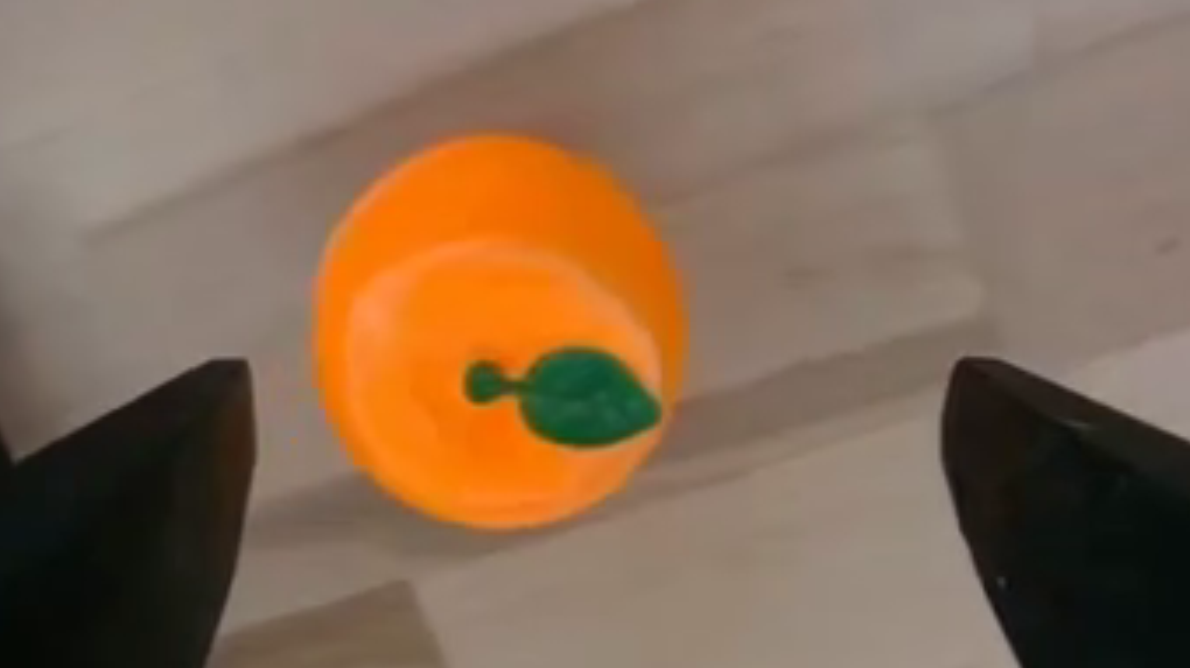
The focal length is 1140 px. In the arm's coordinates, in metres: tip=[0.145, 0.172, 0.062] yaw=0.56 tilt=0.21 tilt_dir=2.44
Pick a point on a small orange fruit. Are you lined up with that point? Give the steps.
Small orange fruit: at (505, 337)
Going straight down, the gripper lands at: (583, 353)
Offset right in the picture ≈ -0.008 m
Offset up in the picture ≈ 0.002 m
Picture right, in the arm's axes = (cos(yaw), sin(yaw)) = (cos(0.56), sin(0.56)) = (0.847, 0.531)
Picture up, in the arm's axes = (-sin(yaw), cos(yaw)) = (-0.531, 0.847)
Move = offset right · picture right + offset up · picture up = -0.008 · (0.847, 0.531) + 0.002 · (-0.531, 0.847) = (-0.008, -0.003) m
Goal = tip + move = (0.145, 0.172) + (-0.008, -0.003) = (0.137, 0.169) m
Distance to move = √((-0.008)² + (-0.003)²) = 0.009 m
Lined up (within 0.02 m)? 0.009 < 0.02, so yes
